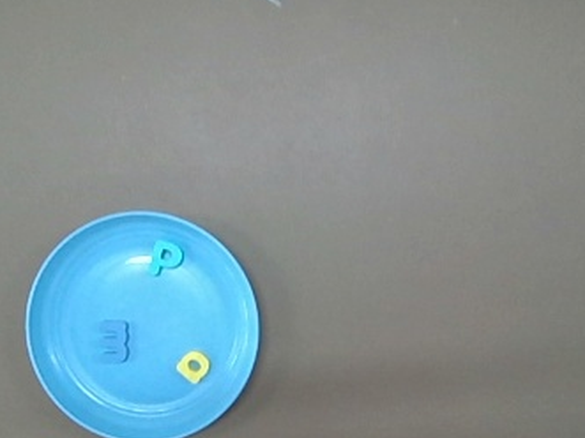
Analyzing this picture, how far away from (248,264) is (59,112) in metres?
0.21

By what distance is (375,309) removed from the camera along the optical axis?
1.942 feet

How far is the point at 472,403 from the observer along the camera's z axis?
590mm

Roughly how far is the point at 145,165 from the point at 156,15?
0.418 feet

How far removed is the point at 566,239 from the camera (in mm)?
594

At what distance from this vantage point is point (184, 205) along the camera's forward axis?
0.59 meters

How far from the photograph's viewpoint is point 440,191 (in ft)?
1.95

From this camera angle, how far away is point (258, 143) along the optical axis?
59.5cm

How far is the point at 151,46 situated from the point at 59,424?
1.114ft

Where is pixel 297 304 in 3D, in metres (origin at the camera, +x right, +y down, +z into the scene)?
(0.004, 0.075, 0.592)

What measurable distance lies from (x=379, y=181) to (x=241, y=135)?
125mm

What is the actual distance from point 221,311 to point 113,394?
0.392 ft

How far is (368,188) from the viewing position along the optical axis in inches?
23.43

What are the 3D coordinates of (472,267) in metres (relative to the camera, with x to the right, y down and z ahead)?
(0.155, 0.043, 0.593)

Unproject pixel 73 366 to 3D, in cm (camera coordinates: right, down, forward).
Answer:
(-19.0, 12.8, 57.9)

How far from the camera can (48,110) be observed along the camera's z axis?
1.945 ft

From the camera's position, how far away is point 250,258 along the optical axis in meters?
0.59

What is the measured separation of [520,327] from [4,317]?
17.75 inches
